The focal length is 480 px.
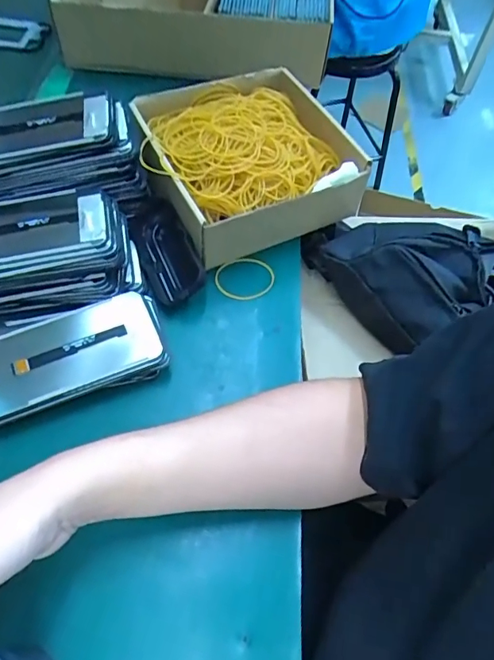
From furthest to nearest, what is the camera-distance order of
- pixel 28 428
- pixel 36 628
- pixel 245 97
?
pixel 245 97 → pixel 28 428 → pixel 36 628

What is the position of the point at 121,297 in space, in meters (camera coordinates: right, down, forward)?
(-0.112, -0.030, 0.434)

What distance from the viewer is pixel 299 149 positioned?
497mm

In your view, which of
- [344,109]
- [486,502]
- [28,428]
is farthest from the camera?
[344,109]

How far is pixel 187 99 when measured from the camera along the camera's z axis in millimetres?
523

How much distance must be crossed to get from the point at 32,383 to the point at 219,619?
226 millimetres

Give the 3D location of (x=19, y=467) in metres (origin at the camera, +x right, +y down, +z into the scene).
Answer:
(-0.186, 0.113, 0.396)

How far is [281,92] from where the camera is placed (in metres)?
0.539

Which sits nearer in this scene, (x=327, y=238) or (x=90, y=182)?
(x=90, y=182)

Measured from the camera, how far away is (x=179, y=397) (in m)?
0.426

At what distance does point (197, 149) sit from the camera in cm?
46.3

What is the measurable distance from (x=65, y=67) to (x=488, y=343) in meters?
0.657

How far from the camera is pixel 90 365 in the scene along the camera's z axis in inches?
15.85

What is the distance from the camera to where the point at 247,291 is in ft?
1.585

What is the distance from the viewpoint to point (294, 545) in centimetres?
36.7

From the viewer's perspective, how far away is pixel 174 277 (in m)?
0.482

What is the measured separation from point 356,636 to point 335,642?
3.0cm

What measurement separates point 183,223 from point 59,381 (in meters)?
0.187

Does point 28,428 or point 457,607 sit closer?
point 457,607

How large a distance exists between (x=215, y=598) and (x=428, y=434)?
0.186m

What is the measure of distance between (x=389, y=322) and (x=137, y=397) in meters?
0.259

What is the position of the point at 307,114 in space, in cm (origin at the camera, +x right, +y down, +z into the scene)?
(6.8, -24.1, 54.1)

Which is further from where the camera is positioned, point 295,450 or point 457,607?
point 295,450
